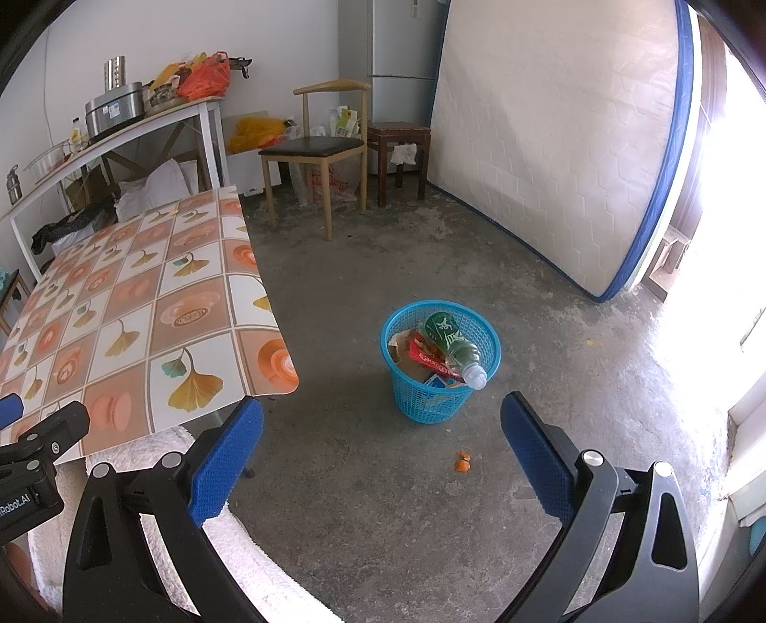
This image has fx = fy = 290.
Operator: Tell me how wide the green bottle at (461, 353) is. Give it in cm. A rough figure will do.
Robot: Approximately 6 cm.
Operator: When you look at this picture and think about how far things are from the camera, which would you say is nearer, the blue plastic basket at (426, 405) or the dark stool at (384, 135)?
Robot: The blue plastic basket is nearer.
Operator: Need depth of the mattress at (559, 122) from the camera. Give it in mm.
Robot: That's 933 mm.
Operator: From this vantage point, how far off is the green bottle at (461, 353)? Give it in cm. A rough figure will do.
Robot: I'd say 52 cm.
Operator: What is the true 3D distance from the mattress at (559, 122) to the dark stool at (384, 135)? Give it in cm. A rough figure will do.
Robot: I'd say 88 cm.
